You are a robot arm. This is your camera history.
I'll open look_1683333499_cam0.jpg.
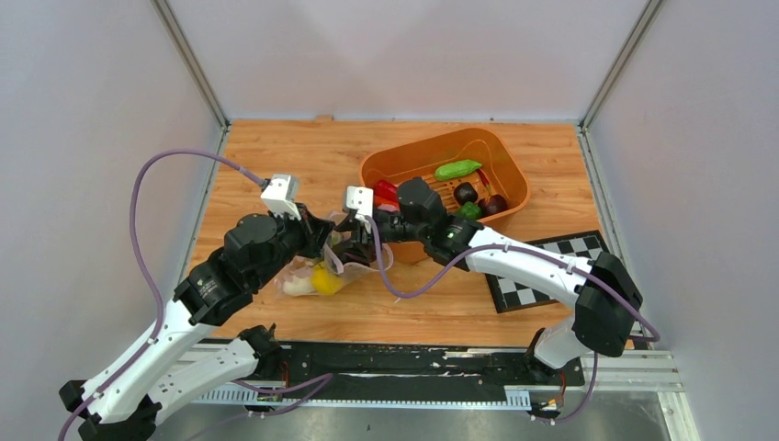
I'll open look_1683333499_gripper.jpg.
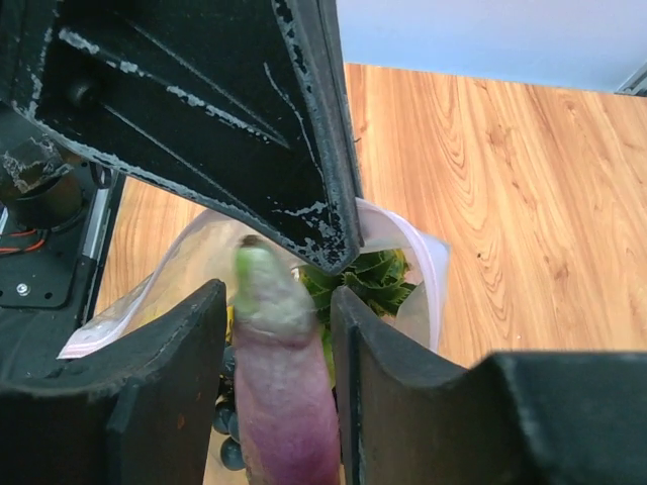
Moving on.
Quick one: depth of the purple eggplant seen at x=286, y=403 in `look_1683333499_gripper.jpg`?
12.3 cm.
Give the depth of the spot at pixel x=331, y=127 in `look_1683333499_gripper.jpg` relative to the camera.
Its depth is about 9.0 cm.
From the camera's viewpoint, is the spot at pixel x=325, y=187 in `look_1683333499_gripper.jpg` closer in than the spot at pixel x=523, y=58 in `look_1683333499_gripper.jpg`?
Yep.
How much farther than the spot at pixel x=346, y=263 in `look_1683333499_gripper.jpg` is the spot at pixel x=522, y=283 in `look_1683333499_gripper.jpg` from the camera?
Around 34.8 cm, I think.
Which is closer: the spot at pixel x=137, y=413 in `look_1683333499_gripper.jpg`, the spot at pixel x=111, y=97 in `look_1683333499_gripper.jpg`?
It looks like the spot at pixel x=137, y=413 in `look_1683333499_gripper.jpg` is nearer.
